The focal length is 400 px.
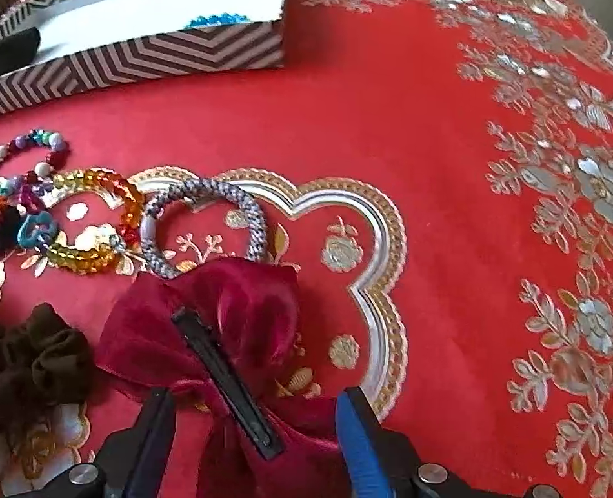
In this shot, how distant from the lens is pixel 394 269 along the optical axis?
15.9cm

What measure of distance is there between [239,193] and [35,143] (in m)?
0.16

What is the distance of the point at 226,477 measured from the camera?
104 mm

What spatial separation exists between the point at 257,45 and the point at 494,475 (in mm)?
250

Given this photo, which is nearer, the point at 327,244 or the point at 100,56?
the point at 327,244

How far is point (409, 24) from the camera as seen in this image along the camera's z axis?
0.28 metres

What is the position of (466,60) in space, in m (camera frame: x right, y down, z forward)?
(0.119, -0.137, 0.249)

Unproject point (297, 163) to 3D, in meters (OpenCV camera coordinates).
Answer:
(-0.004, -0.042, 0.192)

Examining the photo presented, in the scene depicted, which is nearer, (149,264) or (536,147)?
(149,264)

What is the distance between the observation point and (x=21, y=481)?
0.359 ft

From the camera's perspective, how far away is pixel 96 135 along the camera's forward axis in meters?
0.21

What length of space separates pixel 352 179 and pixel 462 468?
13.2 centimetres

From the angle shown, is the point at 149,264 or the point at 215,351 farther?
the point at 149,264

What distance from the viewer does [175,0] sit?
0.33 m

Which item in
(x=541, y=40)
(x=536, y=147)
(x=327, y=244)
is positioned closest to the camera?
(x=327, y=244)

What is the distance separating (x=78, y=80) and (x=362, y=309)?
0.807 feet

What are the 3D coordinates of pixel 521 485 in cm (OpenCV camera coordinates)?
(8.3, 8.1, 11.1)

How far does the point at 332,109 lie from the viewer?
0.705 feet

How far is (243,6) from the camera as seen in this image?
0.985 feet

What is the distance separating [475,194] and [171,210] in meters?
0.14

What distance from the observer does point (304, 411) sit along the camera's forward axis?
122mm

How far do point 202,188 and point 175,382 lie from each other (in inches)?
3.64

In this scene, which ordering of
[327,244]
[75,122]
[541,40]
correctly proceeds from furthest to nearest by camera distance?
[541,40] → [75,122] → [327,244]
